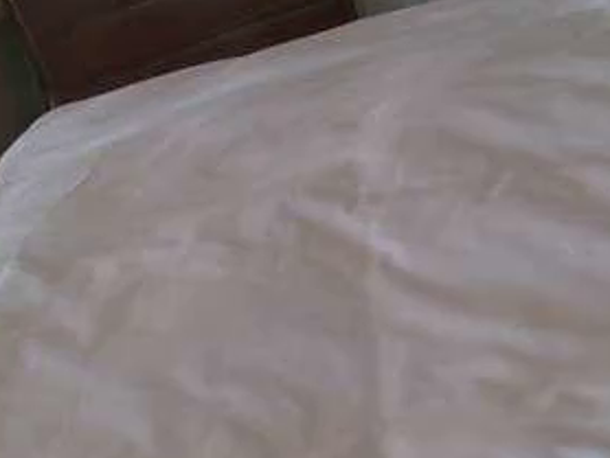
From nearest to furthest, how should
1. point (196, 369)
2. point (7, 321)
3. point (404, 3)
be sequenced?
point (196, 369), point (7, 321), point (404, 3)

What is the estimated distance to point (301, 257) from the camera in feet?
2.303

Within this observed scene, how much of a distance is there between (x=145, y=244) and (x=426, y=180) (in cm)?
28.3

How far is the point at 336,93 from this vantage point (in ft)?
3.625

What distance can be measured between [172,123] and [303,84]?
0.650 ft

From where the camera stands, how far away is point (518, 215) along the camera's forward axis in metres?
0.644

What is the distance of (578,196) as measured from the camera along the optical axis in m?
0.642

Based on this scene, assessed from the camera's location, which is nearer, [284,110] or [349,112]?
[349,112]

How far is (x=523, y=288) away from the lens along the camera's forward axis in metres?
0.561

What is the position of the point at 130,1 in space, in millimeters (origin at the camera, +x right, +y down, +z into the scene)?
(-602, -786, 3104)

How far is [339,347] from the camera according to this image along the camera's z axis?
57.3 cm

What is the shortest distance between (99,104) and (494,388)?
1.251 metres

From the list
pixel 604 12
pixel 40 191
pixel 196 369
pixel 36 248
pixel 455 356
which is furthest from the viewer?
pixel 40 191

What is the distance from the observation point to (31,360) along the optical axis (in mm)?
683

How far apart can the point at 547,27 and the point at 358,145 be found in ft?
1.066

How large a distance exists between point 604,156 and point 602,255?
14.7 centimetres

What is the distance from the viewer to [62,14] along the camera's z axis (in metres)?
3.136

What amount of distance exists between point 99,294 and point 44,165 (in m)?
0.604

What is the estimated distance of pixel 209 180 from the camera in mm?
963

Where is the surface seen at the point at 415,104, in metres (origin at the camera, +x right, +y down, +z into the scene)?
(0.117, -0.130, 0.917)

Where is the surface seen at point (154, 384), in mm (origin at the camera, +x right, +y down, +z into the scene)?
(-104, 109, 593)

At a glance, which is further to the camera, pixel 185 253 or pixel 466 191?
pixel 185 253

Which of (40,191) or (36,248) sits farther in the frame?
(40,191)
